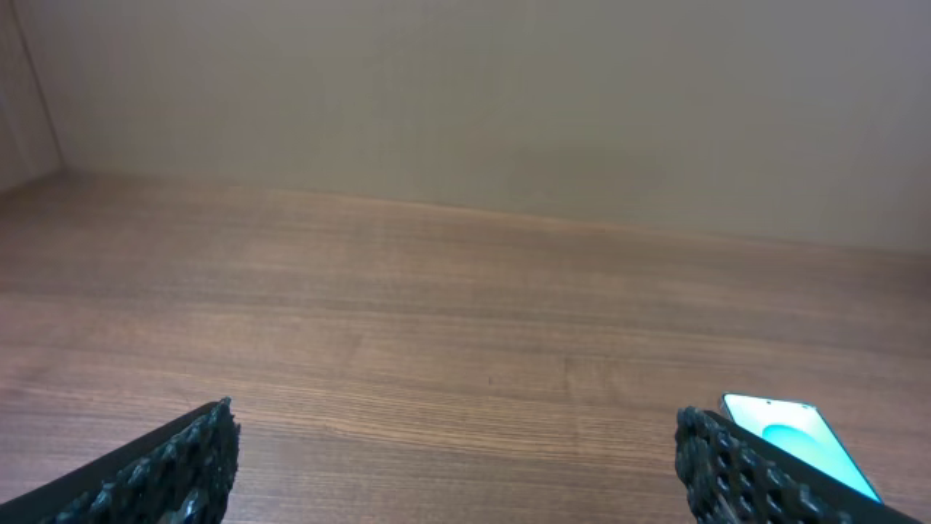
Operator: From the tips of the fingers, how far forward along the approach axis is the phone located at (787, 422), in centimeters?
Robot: about 17.6 cm
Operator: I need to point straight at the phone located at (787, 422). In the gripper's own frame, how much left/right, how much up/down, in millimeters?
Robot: right 227 mm / down 173 mm
